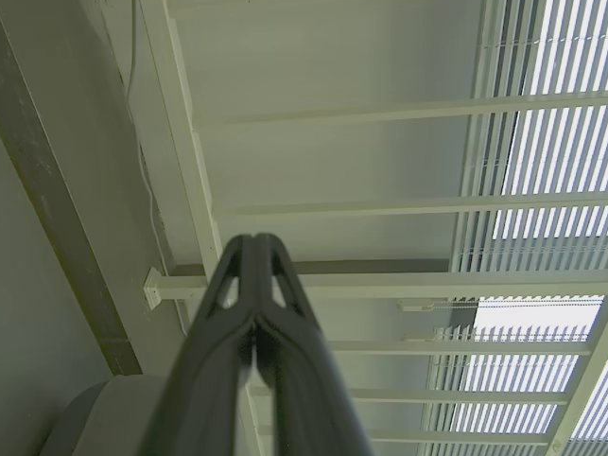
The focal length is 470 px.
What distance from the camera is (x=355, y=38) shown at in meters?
0.940

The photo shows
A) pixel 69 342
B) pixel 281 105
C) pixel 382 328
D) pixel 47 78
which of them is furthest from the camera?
pixel 382 328

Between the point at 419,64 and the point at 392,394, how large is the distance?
0.816m

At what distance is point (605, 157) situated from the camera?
97.7cm

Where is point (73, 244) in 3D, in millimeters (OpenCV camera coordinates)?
(-403, 29, 761)

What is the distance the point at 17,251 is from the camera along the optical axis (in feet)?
2.190

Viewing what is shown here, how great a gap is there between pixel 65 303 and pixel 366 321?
759mm

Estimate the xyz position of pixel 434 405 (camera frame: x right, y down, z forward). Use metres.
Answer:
(0.343, 0.473, 1.295)

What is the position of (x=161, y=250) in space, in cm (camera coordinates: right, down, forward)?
(-35.1, 5.4, 110.3)

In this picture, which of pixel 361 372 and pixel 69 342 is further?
pixel 361 372

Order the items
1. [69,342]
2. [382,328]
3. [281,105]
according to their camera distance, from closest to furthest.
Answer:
[69,342] < [281,105] < [382,328]

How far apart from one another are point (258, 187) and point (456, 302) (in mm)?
542

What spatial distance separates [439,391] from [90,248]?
0.952 metres

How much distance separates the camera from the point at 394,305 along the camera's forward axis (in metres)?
1.239

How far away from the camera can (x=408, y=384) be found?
4.225 feet

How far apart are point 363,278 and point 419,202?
0.719ft

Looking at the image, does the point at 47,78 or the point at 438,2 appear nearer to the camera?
the point at 47,78

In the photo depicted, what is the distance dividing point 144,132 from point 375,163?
0.536 meters

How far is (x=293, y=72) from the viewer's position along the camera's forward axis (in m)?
0.979

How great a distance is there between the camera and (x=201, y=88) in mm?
989

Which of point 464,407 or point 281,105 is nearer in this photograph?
point 281,105

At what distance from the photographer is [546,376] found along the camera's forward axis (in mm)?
1231

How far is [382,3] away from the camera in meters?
0.899
